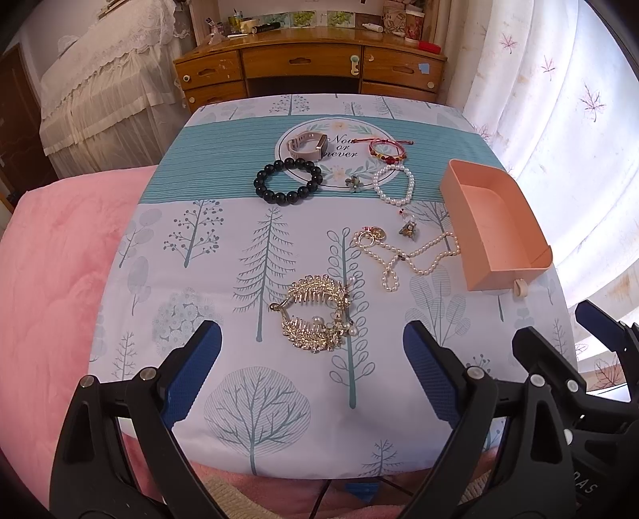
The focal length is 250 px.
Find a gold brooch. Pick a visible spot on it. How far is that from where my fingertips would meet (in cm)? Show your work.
Where the fingertips would meet: at (312, 314), depth ≈ 13.1 cm
Gold brooch: at (316, 335), depth ≈ 22.2 cm
Ahead = object depth − fingertip depth = 22.2 − 13.1 = 9.1 cm
Right of the fingertips ≈ 0.3 cm
Down from the fingertips ≈ 4.6 cm
Distance = √(ahead² + right² + down²) = √(9.1² + 0.3² + 4.6²) = 10.2 cm
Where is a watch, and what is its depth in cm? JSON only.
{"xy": [316, 153], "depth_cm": 34.2}
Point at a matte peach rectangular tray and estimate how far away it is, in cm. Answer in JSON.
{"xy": [504, 247], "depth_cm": 26.2}
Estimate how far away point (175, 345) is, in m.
0.218
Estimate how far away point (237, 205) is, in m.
0.313
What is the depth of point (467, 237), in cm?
24.6
